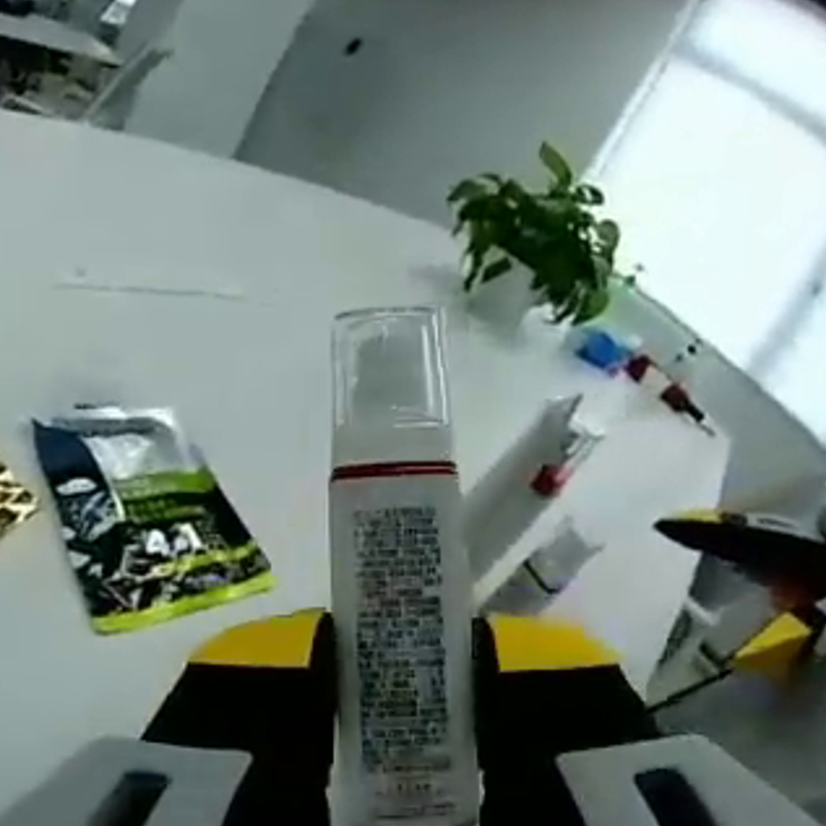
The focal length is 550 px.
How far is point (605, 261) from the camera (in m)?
1.012
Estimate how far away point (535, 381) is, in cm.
91.8
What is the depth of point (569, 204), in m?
1.028
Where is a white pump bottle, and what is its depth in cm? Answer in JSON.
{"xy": [399, 571], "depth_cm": 10.2}
